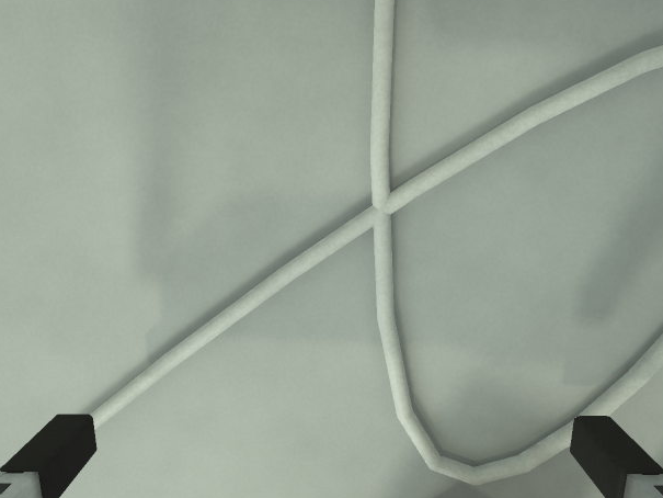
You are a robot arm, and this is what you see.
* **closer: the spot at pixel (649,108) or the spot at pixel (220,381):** the spot at pixel (649,108)
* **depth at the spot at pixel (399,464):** 0.118 m
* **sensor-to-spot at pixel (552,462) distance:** 0.115 m
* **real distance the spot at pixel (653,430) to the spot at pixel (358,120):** 0.108 m
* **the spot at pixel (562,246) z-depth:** 0.104 m
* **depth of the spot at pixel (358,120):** 0.101 m
